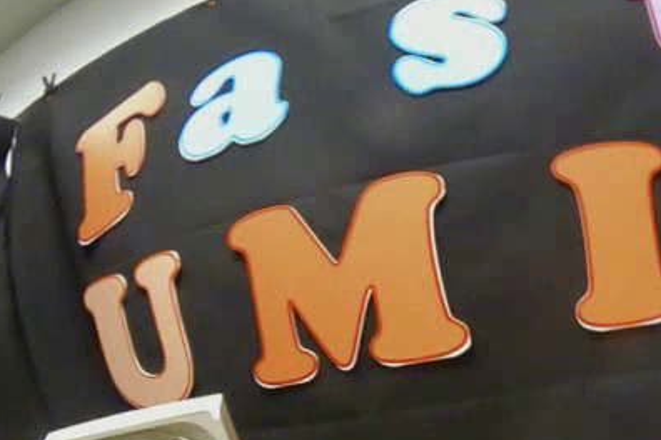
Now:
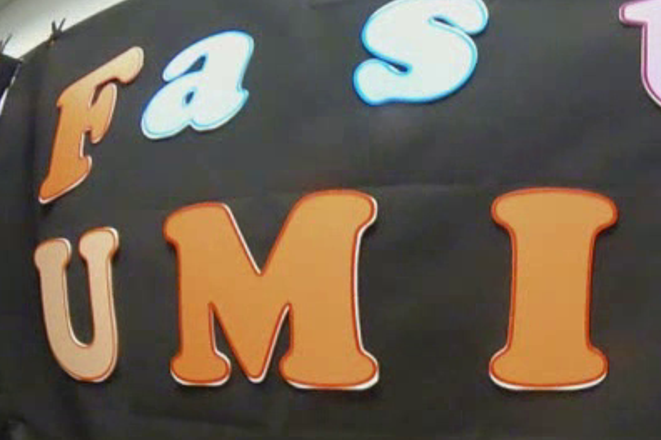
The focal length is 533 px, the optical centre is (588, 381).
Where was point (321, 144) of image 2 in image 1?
[373, 136]
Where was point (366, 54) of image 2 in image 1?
[399, 52]
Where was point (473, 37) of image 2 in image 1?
[497, 25]
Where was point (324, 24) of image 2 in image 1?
[348, 32]
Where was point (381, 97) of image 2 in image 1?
[424, 87]
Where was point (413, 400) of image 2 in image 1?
[507, 360]
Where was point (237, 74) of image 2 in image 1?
[272, 88]
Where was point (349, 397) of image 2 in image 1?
[444, 367]
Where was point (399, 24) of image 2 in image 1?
[424, 22]
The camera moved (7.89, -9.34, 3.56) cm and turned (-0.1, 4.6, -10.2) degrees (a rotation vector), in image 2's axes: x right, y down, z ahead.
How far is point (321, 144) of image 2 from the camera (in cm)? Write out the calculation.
Match in image 1: (373, 136)
Lens distortion: too large to triangulate
Depth by eye ≈ 60.1 cm
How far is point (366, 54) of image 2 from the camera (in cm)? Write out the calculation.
Match in image 1: (399, 52)
Lens distortion: too large to triangulate
Depth by eye ≈ 57.6 cm
